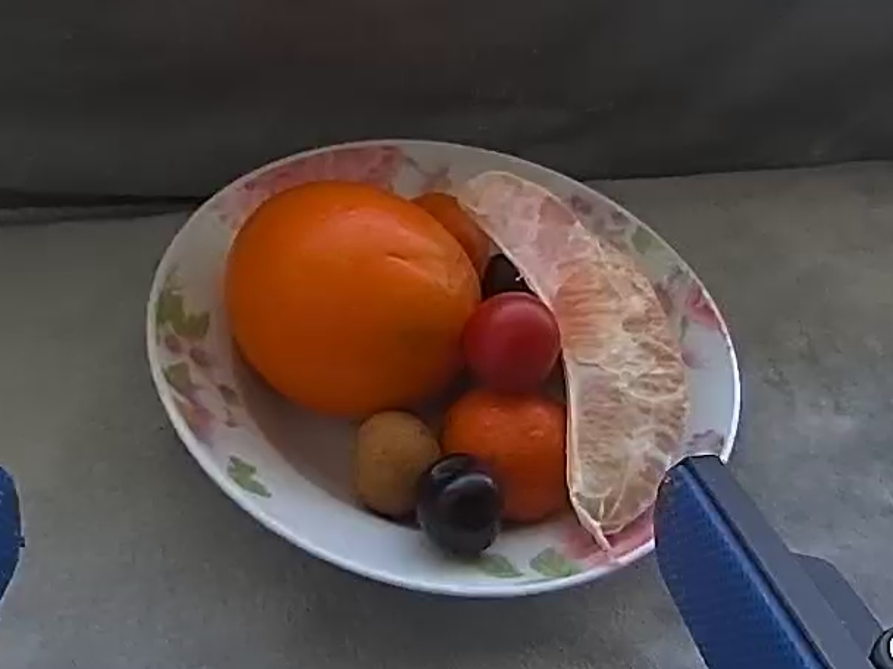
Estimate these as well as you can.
> Looking at a transparency of this image from its reverse side, is the peeled pomelo segment to the right or left?
left
> Hit the peeled pomelo segment from its right side, as seen in the image: would it move toward the picture's middle?
yes
